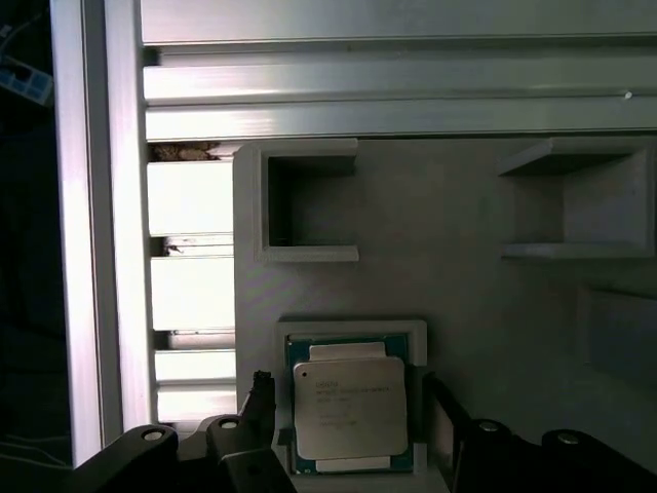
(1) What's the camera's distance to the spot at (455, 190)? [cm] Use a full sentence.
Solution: The distance from the camera to the spot at (455, 190) is 16.4 centimeters.
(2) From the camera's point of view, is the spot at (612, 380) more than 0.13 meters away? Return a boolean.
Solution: True
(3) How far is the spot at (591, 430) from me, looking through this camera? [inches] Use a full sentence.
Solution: Measured from the camera, the spot at (591, 430) is 6.6 inches away.
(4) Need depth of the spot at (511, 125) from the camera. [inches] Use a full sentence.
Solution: The spot at (511, 125) has a depth from the camera of 6.7 inches.
